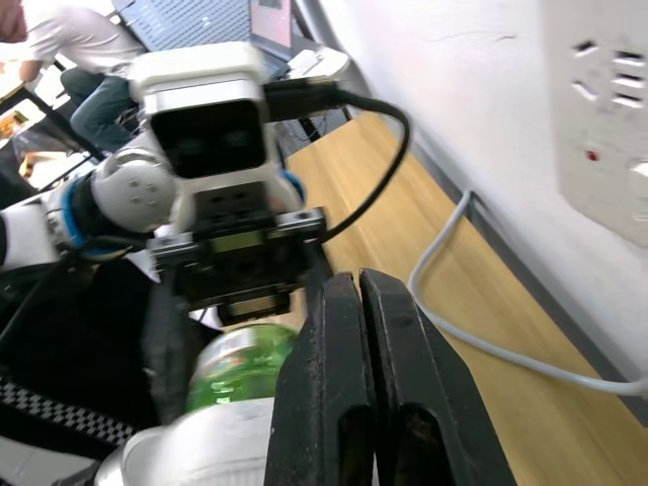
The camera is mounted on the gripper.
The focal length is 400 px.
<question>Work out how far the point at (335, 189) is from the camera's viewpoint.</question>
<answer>I'd say 49.4 cm.</answer>
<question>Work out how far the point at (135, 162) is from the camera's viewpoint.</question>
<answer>I'd say 24.1 cm.</answer>
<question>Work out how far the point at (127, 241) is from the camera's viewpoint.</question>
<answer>I'd say 26.5 cm.</answer>
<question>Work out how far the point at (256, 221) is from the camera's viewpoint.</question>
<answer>I'd say 16.5 cm.</answer>
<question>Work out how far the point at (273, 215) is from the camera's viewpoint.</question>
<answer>I'd say 17.2 cm.</answer>
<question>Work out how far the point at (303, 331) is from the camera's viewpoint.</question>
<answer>I'd say 7.7 cm.</answer>
